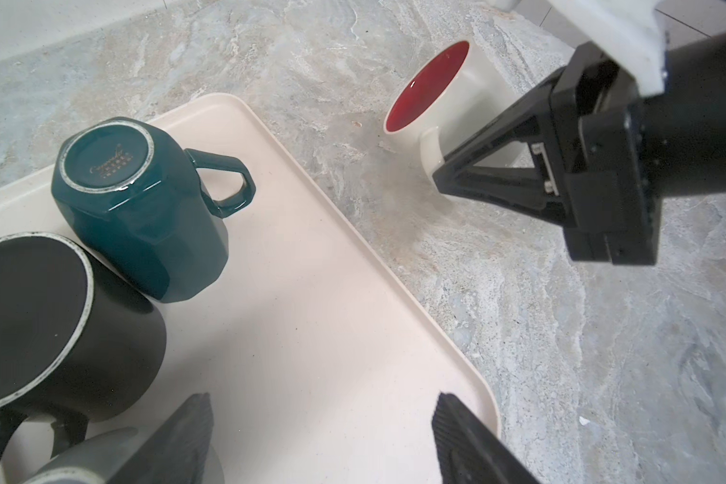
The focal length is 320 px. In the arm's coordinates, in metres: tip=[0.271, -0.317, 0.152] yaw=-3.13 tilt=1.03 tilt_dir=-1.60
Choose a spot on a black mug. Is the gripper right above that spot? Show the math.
Black mug: at (30, 336)
Going straight down, the gripper lands at: (313, 420)
Gap right in the image ≈ -0.128 m
Gap up in the image ≈ 0.027 m
Image right, in the arm's axes = (cos(yaw), sin(yaw)) = (cos(-3.13), sin(-3.13)) = (-1.000, -0.012)
Image up, in the arm's axes = (-sin(yaw), cos(yaw)) = (0.012, -1.000)
Move = gap right × image right + gap up × image up = -0.128 × (-1.000, -0.012) + 0.027 × (0.012, -1.000) = (0.128, -0.025) m
Target = tip + move = (0.271, -0.317) + (0.128, -0.025) = (0.399, -0.342) m
Length of the move = √(0.128² + (-0.025)²) = 0.130 m
Lined up (within 0.02 m)? 0.130 ≥ 0.02, so no
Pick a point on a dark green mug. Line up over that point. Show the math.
Dark green mug: at (138, 208)
Going straight down, the gripper lands at: (313, 420)
Gap right in the image ≈ -0.092 m
Gap up in the image ≈ 0.084 m
Image right, in the arm's axes = (cos(yaw), sin(yaw)) = (cos(-3.13), sin(-3.13)) = (-1.000, -0.012)
Image up, in the arm's axes = (-sin(yaw), cos(yaw)) = (0.012, -1.000)
Move = gap right × image right + gap up × image up = -0.092 × (-1.000, -0.012) + 0.084 × (0.012, -1.000) = (0.093, -0.083) m
Target = tip + move = (0.271, -0.317) + (0.093, -0.083) = (0.364, -0.400) m
Length of the move = √(0.093² + (-0.083)²) = 0.125 m
Lined up before the move (within 0.02 m)? 0.125 ≥ 0.02, so no
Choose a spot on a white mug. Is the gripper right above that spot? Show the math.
White mug: at (456, 94)
Going straight down, the gripper lands at: (313, 420)
Gap right in the image ≈ 0.089 m
Gap up in the image ≈ 0.168 m
Image right, in the arm's axes = (cos(yaw), sin(yaw)) = (cos(-3.13), sin(-3.13)) = (-1.000, -0.012)
Image up, in the arm's axes = (-sin(yaw), cos(yaw)) = (0.012, -1.000)
Move = gap right × image right + gap up × image up = 0.089 × (-1.000, -0.012) + 0.168 × (0.012, -1.000) = (-0.087, -0.169) m
Target = tip + move = (0.271, -0.317) + (-0.087, -0.169) = (0.184, -0.486) m
Length of the move = √((-0.087)² + (-0.169)²) = 0.190 m
Lined up (within 0.02 m)? 0.190 ≥ 0.02, so no
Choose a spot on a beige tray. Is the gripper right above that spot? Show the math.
Beige tray: at (323, 360)
Going straight down, the gripper lands at: (313, 420)
Gap right in the image ≈ 0.006 m
Gap up in the image ≈ 0.034 m
Image right, in the arm's axes = (cos(yaw), sin(yaw)) = (cos(-3.13), sin(-3.13)) = (-1.000, -0.012)
Image up, in the arm's axes = (-sin(yaw), cos(yaw)) = (0.012, -1.000)
Move = gap right × image right + gap up × image up = 0.006 × (-1.000, -0.012) + 0.034 × (0.012, -1.000) = (-0.006, -0.034) m
Target = tip + move = (0.271, -0.317) + (-0.006, -0.034) = (0.265, -0.351) m
Length of the move = √((-0.006)² + (-0.034)²) = 0.035 m
Lined up (within 0.02 m)? 0.035 ≥ 0.02, so no
